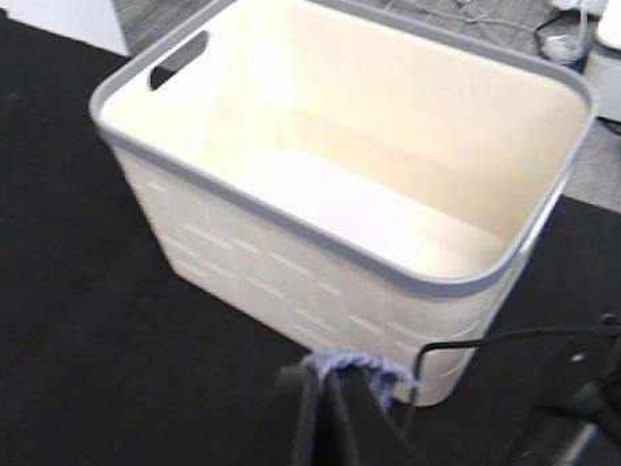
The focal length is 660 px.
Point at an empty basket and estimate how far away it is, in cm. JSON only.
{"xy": [332, 255], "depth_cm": 45.9}
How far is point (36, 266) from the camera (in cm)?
69.0
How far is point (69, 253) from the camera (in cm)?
69.9
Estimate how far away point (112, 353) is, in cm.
62.1
